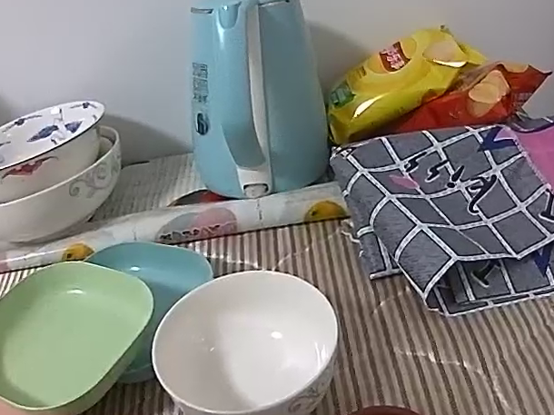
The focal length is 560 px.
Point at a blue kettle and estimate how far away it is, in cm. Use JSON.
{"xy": [257, 103], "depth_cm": 47.4}
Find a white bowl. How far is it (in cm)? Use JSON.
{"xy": [242, 353], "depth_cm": 39.9}
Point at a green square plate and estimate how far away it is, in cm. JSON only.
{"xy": [60, 337], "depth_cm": 39.6}
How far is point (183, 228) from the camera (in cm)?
51.4
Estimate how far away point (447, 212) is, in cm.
46.8
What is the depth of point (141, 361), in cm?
37.9
